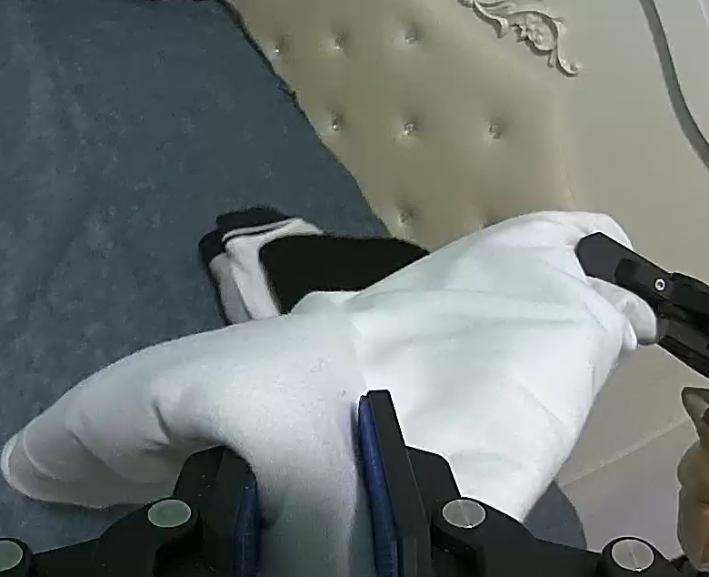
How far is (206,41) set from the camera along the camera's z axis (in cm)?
89.0

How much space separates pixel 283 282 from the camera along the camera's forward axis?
0.58 metres

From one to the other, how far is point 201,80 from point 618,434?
842 millimetres

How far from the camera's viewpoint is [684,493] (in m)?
0.27

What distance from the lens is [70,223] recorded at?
1.804ft

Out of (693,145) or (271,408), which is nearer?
(271,408)

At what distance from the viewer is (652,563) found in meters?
0.07

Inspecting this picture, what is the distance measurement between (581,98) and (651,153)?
0.12 metres

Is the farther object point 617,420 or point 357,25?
point 357,25

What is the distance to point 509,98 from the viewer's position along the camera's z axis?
73.5 centimetres

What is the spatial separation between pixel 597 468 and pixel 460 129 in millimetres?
544

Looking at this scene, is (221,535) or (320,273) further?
(320,273)

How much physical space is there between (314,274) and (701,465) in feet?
1.35

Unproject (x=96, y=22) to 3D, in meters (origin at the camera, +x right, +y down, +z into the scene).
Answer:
(-0.409, -0.424, 0.760)

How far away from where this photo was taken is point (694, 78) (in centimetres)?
57.7

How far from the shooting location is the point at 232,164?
30.45 inches

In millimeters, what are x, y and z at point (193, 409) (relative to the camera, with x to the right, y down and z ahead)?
(-30, 23, 103)

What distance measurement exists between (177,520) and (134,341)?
0.49 metres

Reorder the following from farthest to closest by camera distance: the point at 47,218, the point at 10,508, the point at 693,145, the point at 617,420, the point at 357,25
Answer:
the point at 357,25
the point at 617,420
the point at 693,145
the point at 47,218
the point at 10,508

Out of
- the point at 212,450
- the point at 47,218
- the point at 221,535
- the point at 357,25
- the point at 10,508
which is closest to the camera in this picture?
the point at 221,535

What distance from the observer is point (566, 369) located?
0.549 ft

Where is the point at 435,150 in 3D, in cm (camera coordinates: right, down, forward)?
(12.3, -20.4, 81.8)

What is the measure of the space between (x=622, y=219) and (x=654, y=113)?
0.488 ft
